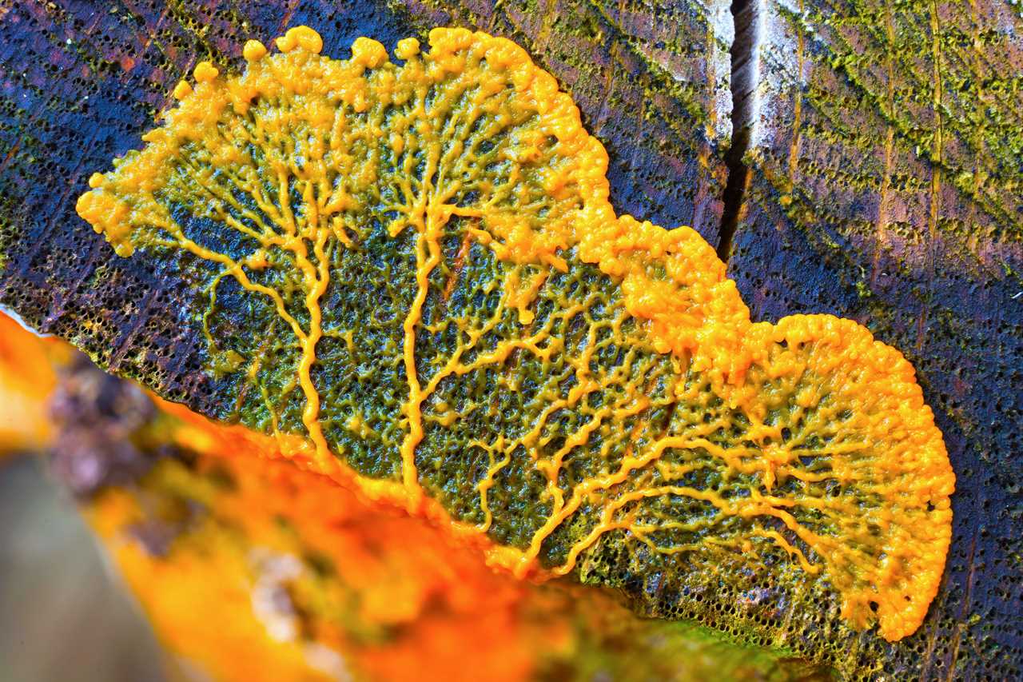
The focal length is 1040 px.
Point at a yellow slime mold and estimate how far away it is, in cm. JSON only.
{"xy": [526, 334], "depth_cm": 8.2}
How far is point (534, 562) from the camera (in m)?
0.082
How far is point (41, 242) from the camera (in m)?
0.082
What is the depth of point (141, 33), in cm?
8.3
